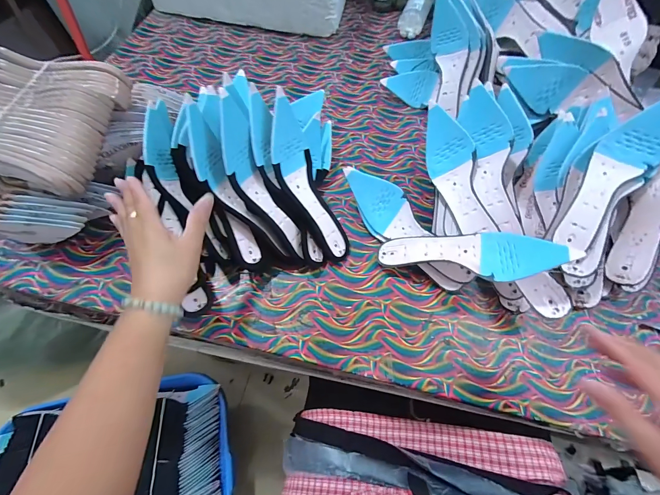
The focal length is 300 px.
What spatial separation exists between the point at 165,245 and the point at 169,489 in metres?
0.796

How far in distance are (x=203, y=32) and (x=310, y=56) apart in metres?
0.266

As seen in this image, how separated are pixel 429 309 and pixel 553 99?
1.269ft

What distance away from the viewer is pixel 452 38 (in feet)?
1.861

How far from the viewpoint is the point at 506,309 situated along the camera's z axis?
0.443 metres

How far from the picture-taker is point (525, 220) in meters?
0.472

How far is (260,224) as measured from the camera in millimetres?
426

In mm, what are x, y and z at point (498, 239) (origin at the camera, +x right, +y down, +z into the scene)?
(232, -11, 409)

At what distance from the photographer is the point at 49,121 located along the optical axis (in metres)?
0.417

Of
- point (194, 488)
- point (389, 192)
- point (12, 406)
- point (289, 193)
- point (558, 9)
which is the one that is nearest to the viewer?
point (289, 193)

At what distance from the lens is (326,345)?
1.373 ft

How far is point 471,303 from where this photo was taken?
0.449 meters

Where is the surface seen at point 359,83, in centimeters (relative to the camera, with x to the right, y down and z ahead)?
(6.6, -36.6, 67.1)

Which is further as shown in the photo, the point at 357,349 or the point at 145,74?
the point at 145,74

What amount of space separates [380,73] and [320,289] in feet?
1.735

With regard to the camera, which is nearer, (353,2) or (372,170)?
(372,170)

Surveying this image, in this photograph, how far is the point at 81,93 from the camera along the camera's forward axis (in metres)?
0.422

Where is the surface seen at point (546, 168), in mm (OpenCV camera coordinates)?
(334, -121, 457)

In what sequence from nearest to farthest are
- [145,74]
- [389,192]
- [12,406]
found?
[389,192] < [145,74] < [12,406]

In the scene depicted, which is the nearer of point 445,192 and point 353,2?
point 445,192

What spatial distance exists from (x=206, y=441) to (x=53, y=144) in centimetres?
80.5

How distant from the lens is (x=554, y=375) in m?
0.408

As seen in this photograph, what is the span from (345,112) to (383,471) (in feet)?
2.070
